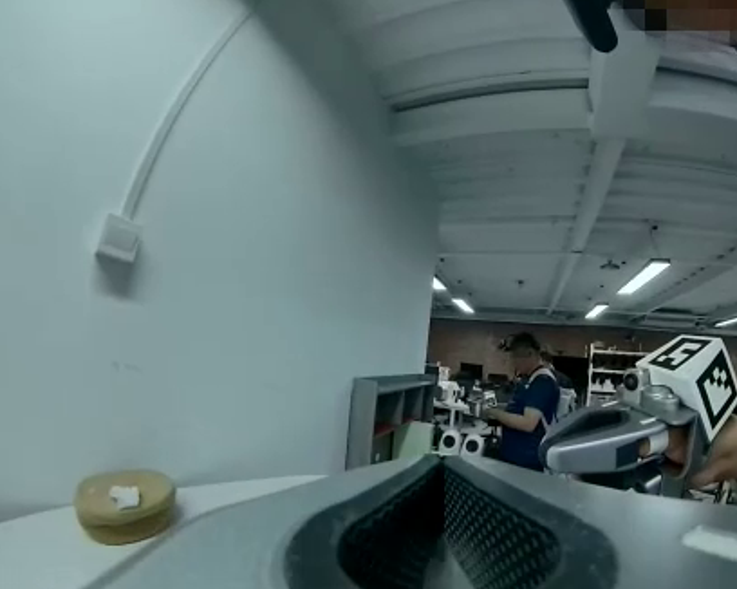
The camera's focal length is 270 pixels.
depth of pixel (322, 206) - 1.1 m
3D dist pixel (530, 279) to pixel (336, 130) - 3.9 m
depth gap pixel (530, 279) vs pixel (591, 176) - 2.5 m
pixel (578, 172) camera depth - 1.6 m
lens-to-pixel (616, 320) distance - 3.9 m
